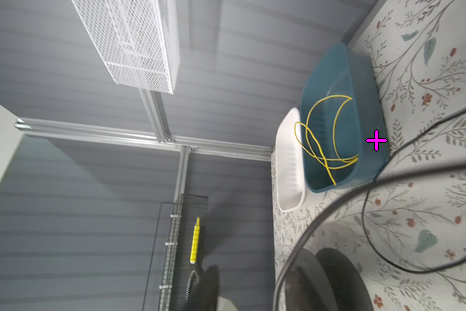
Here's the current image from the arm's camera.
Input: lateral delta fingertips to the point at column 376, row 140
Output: The side-to-side move that centers the gripper on the point at column 376, row 140 is 17.9 centimeters right.
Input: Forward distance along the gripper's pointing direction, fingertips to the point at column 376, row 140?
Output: For the fingertips to be even with the point at column 376, row 140, the arm must advance 20.5 centimeters.
